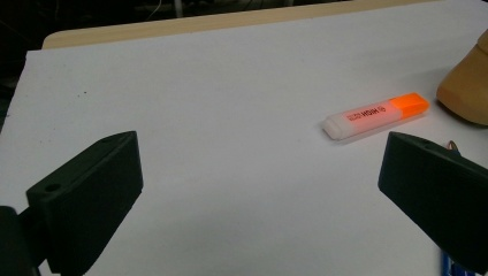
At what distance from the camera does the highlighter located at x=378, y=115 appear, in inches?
Close to 9.4 in.

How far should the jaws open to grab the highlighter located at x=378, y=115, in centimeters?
About 2.4 cm, judging by the image.

